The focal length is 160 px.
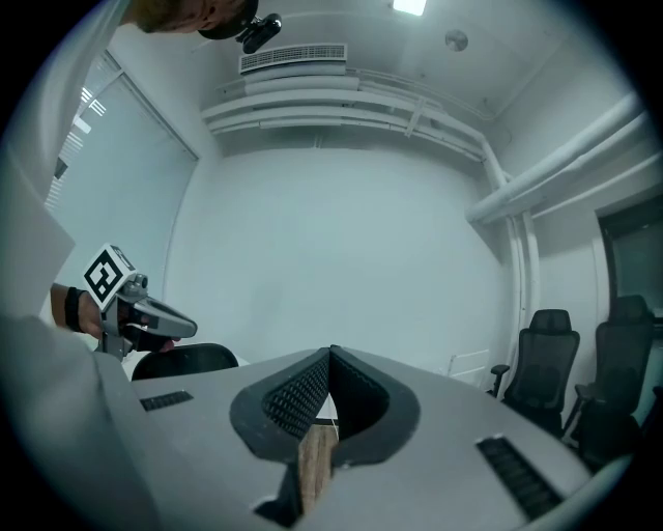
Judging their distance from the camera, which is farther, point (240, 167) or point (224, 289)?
point (240, 167)

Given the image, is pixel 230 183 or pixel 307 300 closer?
pixel 307 300

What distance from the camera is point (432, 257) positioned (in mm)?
1279

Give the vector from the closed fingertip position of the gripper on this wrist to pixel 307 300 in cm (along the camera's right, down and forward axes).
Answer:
(-19.6, 19.4, 109.7)

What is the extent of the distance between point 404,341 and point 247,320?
131.8 centimetres

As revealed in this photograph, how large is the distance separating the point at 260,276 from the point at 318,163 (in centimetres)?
121.1

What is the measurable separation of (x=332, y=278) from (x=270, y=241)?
0.605m

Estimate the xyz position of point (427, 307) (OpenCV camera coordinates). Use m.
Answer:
(0.815, 0.334, 1.216)

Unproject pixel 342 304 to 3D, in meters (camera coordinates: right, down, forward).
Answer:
(0.073, 0.279, 1.205)

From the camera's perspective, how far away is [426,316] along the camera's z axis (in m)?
1.204

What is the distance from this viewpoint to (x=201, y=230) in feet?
4.139

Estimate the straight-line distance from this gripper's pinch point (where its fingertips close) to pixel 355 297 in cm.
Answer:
113.7

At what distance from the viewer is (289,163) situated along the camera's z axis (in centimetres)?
137.6

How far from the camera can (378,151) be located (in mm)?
1428

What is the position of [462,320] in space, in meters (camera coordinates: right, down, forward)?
(1.237, 0.498, 1.204)

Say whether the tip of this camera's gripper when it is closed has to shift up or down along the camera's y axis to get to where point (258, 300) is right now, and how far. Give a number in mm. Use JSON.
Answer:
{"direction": "down", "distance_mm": 203}

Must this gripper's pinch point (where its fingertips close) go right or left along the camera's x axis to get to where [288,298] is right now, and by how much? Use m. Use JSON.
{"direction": "left", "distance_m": 0.345}

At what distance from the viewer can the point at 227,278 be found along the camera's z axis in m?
1.208

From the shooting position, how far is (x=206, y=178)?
4.087ft

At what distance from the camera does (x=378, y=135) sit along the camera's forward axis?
4.824 feet

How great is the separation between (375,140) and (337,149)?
0.487 meters

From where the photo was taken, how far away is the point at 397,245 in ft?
4.216

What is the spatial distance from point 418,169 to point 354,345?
1.869 meters

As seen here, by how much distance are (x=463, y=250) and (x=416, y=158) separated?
114.3 centimetres

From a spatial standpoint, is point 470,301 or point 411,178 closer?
point 470,301
